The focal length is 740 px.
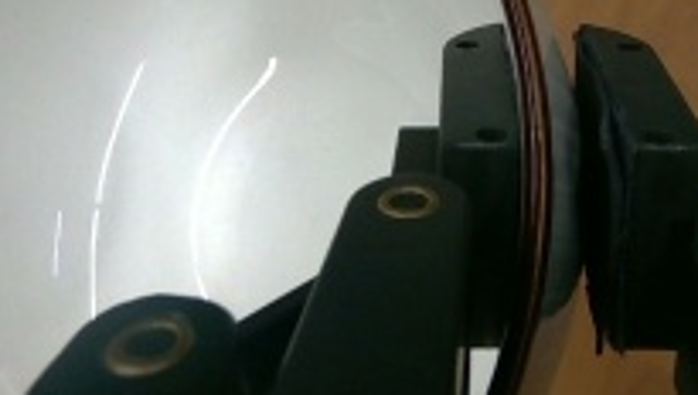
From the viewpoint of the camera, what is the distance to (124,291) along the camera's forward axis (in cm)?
19.0

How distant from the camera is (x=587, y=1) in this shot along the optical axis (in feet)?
0.845

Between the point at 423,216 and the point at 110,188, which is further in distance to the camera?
the point at 110,188

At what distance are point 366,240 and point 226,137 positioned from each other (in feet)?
0.376

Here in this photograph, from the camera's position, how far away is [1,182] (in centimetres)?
18.5

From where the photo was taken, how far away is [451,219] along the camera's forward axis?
7.4 cm

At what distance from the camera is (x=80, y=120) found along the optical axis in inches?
7.24

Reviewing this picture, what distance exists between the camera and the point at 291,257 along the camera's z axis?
17.9 cm

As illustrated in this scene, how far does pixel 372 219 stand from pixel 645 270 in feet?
0.106

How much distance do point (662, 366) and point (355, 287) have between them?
202 mm

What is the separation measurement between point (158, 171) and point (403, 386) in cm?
14.1

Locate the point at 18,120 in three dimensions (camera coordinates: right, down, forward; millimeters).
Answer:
(-73, -18, 182)

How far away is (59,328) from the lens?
0.187 m

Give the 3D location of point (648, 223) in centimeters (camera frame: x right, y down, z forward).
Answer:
(3.4, 0.3, 7.9)

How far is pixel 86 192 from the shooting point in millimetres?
189

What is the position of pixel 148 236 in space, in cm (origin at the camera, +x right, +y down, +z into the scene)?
(-4.6, 0.9, 19.0)

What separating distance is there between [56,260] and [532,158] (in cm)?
13.8

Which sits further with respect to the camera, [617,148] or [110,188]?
[110,188]

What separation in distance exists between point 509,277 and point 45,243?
0.448ft

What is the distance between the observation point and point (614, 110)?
0.087m
